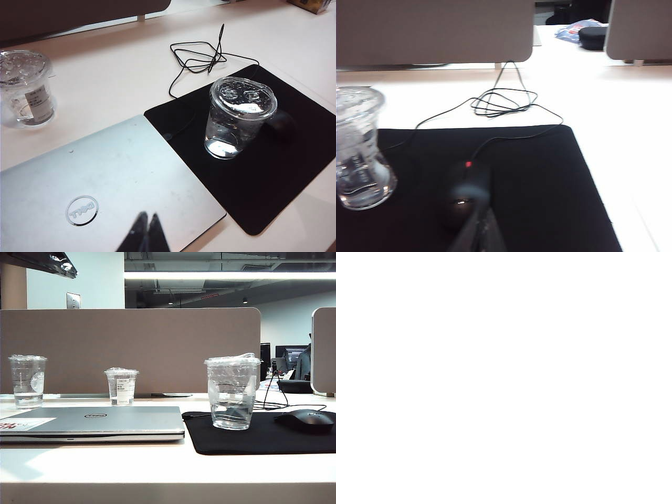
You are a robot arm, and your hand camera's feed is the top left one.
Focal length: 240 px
Prompt: How far are the tips of the gripper jaws from the cup seen at <239, 118>? Use centimeters. Number only.
Response: 25.5

